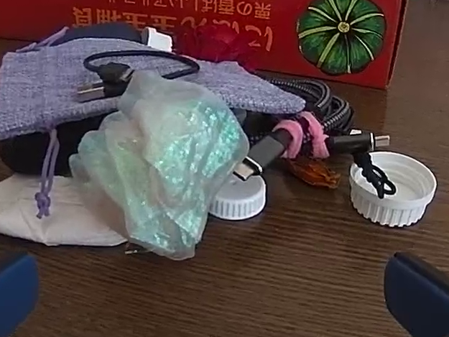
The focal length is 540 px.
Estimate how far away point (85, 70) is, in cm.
26.1
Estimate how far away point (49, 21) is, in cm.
40.3
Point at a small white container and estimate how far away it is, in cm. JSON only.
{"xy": [413, 179], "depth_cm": 24.5}
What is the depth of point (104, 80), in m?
0.233
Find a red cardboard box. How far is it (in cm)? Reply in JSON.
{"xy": [317, 1], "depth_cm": 33.8}
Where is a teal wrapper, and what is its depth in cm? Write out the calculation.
Position in the image: (158, 157)
Edges: (124, 222), (195, 85)
Size in the image = sqrt((195 - 124)^2 + (222 - 85)^2) = 154 px
Actual size ≈ 5.6 cm
Depth = focal length * actual size / size in the image = 540 * 5.6 / 154 = 19.6 cm
